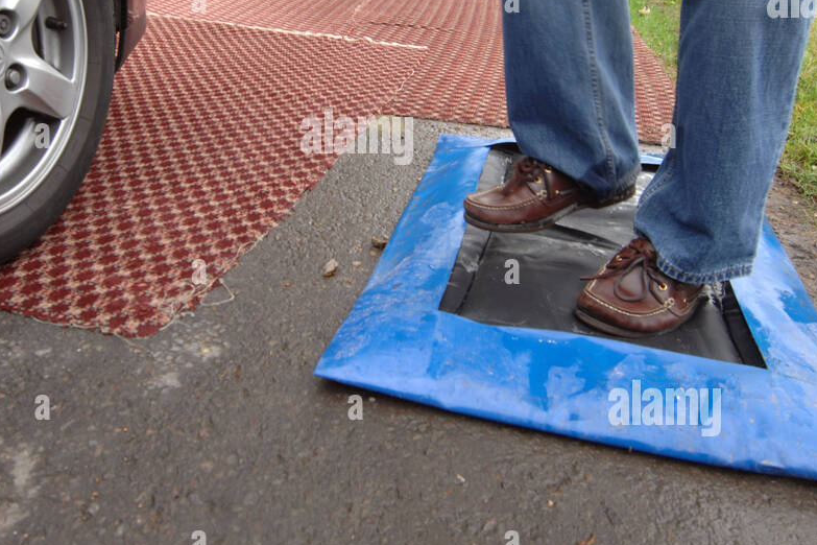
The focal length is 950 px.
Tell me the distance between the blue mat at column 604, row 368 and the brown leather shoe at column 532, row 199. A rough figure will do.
0.4 m.

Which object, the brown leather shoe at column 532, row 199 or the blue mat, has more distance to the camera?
The brown leather shoe.

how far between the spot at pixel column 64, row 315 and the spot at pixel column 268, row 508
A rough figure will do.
0.5 m.

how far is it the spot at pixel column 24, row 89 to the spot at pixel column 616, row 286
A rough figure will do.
0.9 m.

